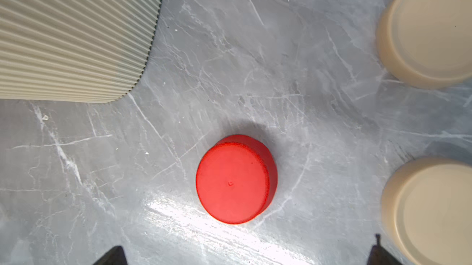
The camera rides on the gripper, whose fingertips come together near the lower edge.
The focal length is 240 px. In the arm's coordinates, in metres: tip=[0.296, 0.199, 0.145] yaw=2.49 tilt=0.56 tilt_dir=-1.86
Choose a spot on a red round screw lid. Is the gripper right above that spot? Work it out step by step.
Red round screw lid: pixel (236, 172)
Spot straight below the gripper: (279, 189)
Offset right in the picture ~ -0.033 m
Offset up in the picture ~ 0.018 m
Picture right, in the arm's axes = (cos(yaw), sin(yaw)) = (cos(2.49), sin(2.49)) = (-0.795, 0.606)
Picture up, in the arm's axes = (-sin(yaw), cos(yaw)) = (-0.606, -0.795)
Move = offset right * picture right + offset up * picture up = -0.033 * (-0.795, 0.606) + 0.018 * (-0.606, -0.795) = (0.015, -0.034) m
Goal = tip + move = (0.296, 0.199) + (0.015, -0.034) = (0.311, 0.165) m
Length of the move = sqrt(0.015**2 + (-0.034)**2) = 0.037 m
Lined up (within 0.02 m)? 0.037 >= 0.02, so no
